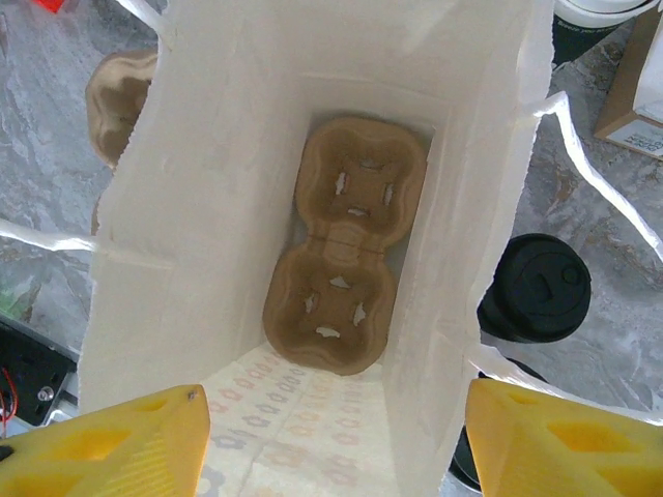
**How far off is the spot at (397, 156) from whoever took this picture? I need it in millimeters. Tell me briefly.**
Along the camera's viewing axis, the spot at (397, 156) is 356 mm out.

**How far off is the spot at (184, 226) from whoever took this picture? I need it in millimeters. Tell me briefly.**
Along the camera's viewing axis, the spot at (184, 226) is 178 mm out.

**How far off is the spot at (230, 303) from whoever took this picture? I need it in millimeters. Tell me briefly.**
Along the camera's viewing axis, the spot at (230, 303) is 255 mm out.

**How far off is the spot at (278, 352) from whoever took this picture? I need it in millimeters. Tell me briefly.**
Along the camera's viewing axis, the spot at (278, 352) is 336 mm out.

**How far off is the spot at (349, 95) from whoever took this picture? I need it in millimeters. Tell me briefly.**
Along the camera's viewing axis, the spot at (349, 95) is 311 mm out.

**How far off is the spot at (31, 202) from whoever took this picture? I need it in millimeters. Tell me briefly.**
Along the camera's viewing axis, the spot at (31, 202) is 421 mm out.

**Give the depth of the spot at (139, 401) relative to the camera. I need it in millimeters. Tell me briefly.**
Along the camera's viewing axis, the spot at (139, 401) is 81 mm out.

**Find the real distance, not the image one, between the spot at (31, 202) and the spot at (278, 352). I need it in millimeters. Tell me briefly.**
The spot at (31, 202) and the spot at (278, 352) are 314 mm apart.

